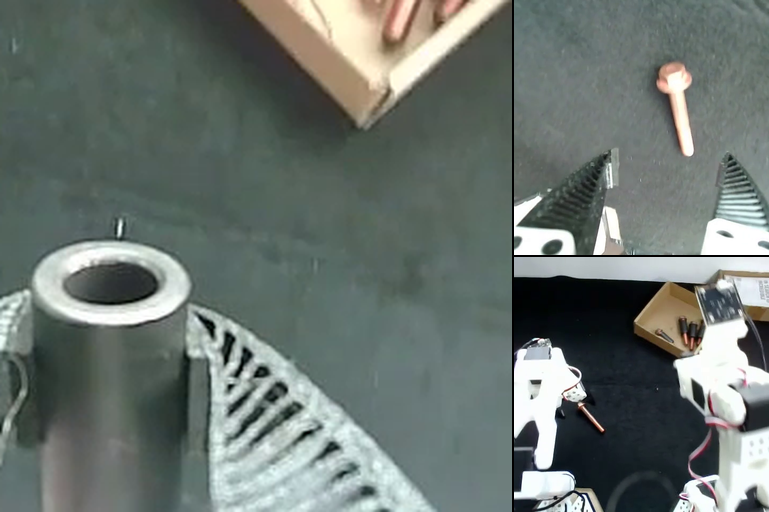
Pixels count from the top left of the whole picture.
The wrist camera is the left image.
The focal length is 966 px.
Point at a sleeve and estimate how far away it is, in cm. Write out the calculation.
Pixel: (111, 427)
Endpoints: (30, 400), (188, 400)
Apparent size = 188 - 30 = 158 px
Real size ≈ 2.0 cm
Depth = focal length × real size / apparent size = 966 × 2.0 / 158 = 12.2 cm
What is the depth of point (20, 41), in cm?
38.3
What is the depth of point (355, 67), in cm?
32.6
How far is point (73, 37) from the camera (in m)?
0.383
